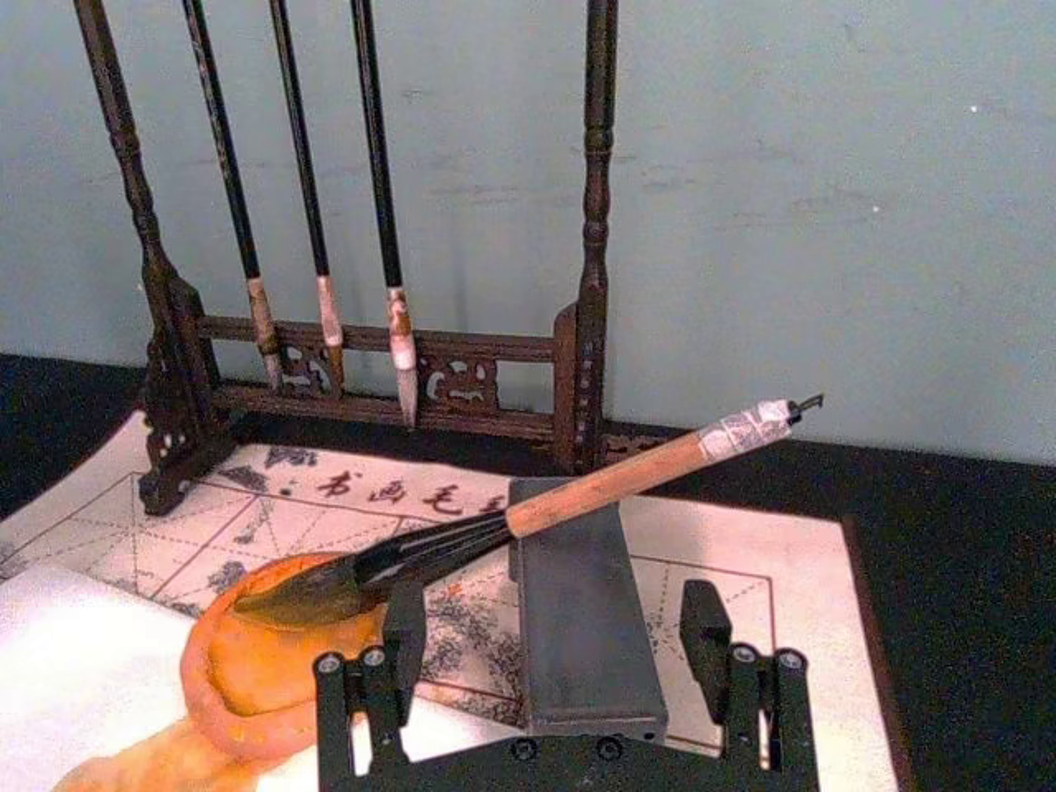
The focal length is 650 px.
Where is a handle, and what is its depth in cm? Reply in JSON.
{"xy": [756, 428], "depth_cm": 22.8}
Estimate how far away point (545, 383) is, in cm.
48.2
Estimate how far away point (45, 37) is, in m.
0.461
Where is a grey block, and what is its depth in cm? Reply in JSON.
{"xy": [588, 669], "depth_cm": 21.2}
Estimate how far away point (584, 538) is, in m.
0.269
